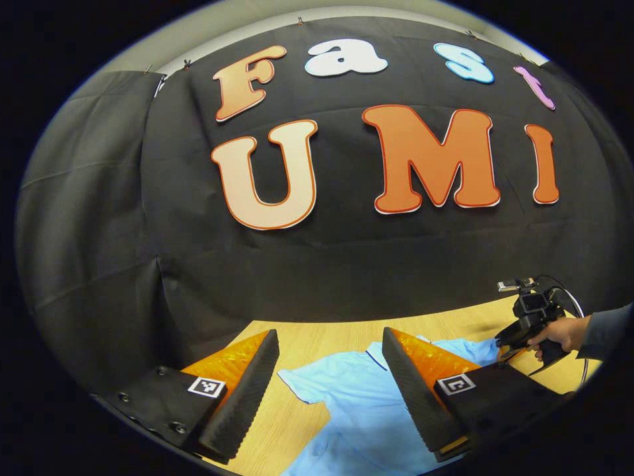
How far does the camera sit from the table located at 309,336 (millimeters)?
about 602 mm

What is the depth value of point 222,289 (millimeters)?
about 697 mm

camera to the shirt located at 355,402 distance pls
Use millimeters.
about 290 mm

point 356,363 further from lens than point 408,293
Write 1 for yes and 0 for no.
0

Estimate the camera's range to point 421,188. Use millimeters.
about 467 mm

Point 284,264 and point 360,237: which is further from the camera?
point 284,264

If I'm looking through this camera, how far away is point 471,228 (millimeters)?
about 467 mm

